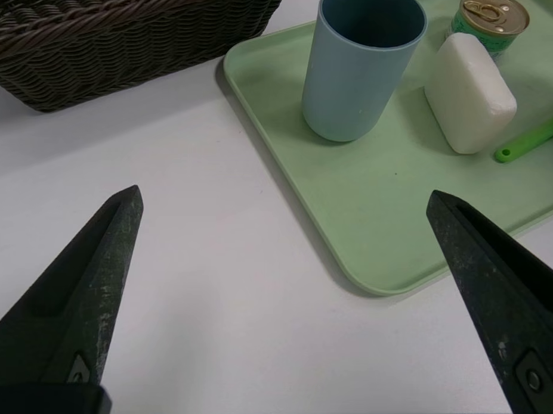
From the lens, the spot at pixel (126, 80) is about 33 centimeters away.
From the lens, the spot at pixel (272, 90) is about 35 centimeters away.
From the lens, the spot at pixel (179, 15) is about 29 centimeters away.
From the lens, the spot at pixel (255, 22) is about 35 centimeters away.
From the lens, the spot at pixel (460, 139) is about 32 centimeters away.
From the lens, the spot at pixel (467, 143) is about 32 centimeters away.
